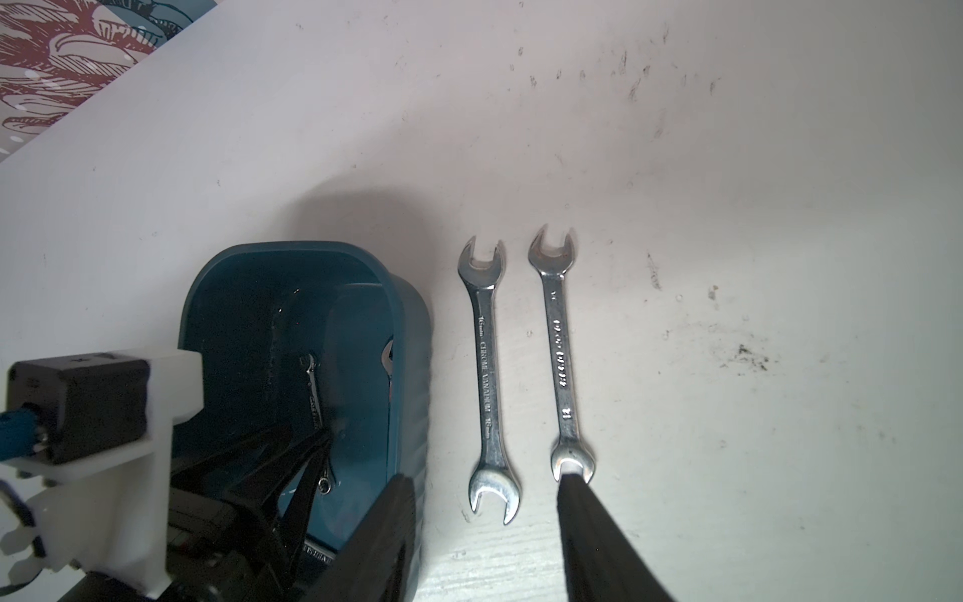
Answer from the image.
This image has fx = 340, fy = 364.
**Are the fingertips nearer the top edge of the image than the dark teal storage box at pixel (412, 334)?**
No

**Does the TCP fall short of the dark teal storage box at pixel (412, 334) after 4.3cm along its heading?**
Yes

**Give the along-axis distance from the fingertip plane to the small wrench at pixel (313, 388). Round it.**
Around 14cm

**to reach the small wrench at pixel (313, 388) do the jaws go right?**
No

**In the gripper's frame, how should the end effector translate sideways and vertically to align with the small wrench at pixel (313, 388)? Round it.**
13cm to the left and 9cm down

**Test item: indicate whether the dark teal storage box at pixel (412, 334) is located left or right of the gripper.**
Left

